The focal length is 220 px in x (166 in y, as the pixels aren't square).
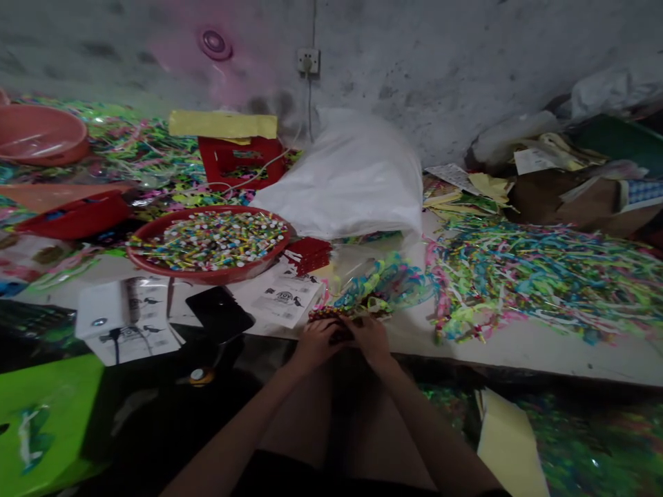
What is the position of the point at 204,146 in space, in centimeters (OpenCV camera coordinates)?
(-41.8, -44.7, 74.1)

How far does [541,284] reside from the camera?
24.55 inches

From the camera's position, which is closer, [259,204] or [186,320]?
[186,320]

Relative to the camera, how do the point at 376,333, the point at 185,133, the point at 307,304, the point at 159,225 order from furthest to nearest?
the point at 185,133 > the point at 159,225 > the point at 307,304 > the point at 376,333

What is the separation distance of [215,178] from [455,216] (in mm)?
1037

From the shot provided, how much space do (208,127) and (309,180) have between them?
1.197 feet

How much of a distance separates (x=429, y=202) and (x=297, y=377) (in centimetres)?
101.4

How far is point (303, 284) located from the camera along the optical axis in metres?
0.536

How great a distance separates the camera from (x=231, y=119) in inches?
27.99

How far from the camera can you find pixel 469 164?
1162 millimetres

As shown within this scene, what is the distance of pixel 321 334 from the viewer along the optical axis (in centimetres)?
42.0

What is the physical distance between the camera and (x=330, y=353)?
1.370 ft

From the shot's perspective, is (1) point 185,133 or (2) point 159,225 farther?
(1) point 185,133

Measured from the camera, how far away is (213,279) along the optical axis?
0.526 meters

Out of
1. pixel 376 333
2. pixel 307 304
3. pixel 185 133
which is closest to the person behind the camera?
pixel 376 333

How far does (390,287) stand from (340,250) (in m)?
0.256

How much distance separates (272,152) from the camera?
2.617 feet

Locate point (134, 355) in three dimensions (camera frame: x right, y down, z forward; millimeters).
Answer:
(-415, 300, 479)

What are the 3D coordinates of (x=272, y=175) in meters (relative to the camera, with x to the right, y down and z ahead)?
(-0.224, -0.367, 0.844)

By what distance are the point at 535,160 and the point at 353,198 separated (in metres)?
0.720

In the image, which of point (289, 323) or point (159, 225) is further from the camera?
point (159, 225)

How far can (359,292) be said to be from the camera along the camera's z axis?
1.336ft

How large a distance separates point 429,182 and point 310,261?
896mm
